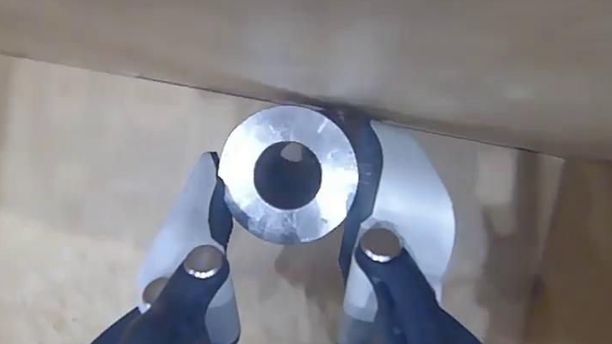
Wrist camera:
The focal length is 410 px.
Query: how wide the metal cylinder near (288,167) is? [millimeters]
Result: 35mm, roughly.
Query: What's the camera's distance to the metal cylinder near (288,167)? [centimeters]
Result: That's 11.7cm.
